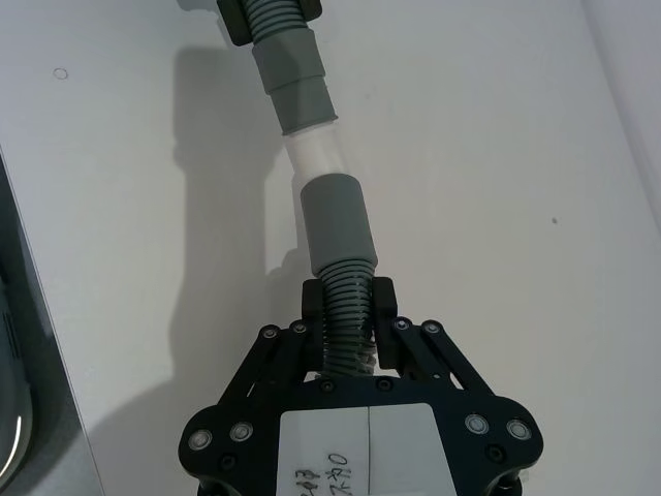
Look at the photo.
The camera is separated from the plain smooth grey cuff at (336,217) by 16.7 centimeters.
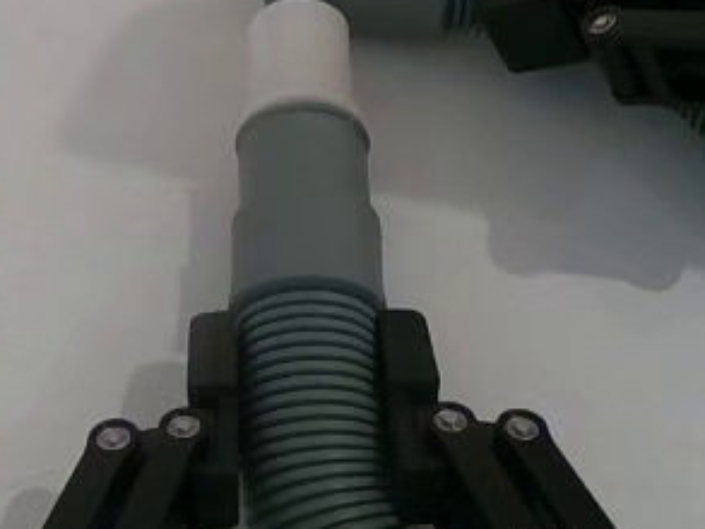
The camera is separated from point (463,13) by 20.5 centimeters.
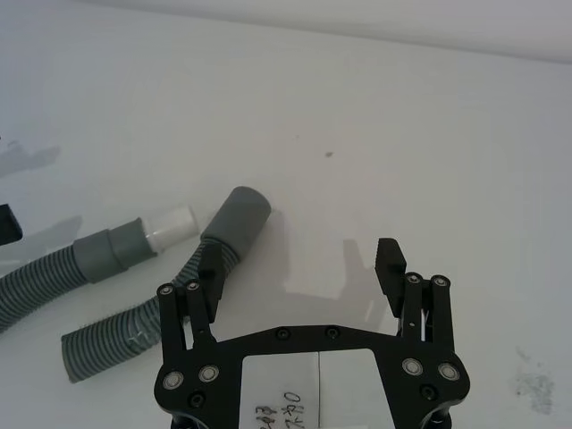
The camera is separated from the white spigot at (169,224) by 18.8 centimeters.
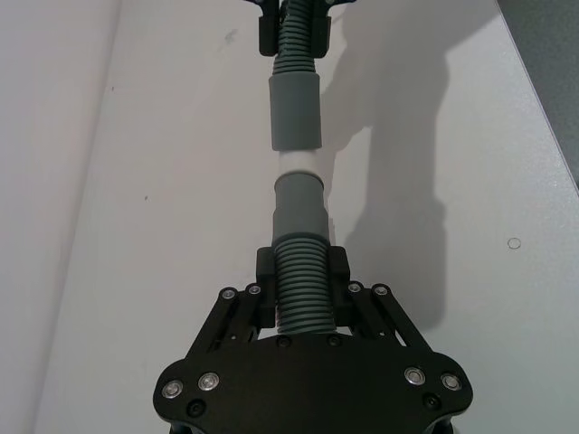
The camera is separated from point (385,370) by 10.5 centimeters.
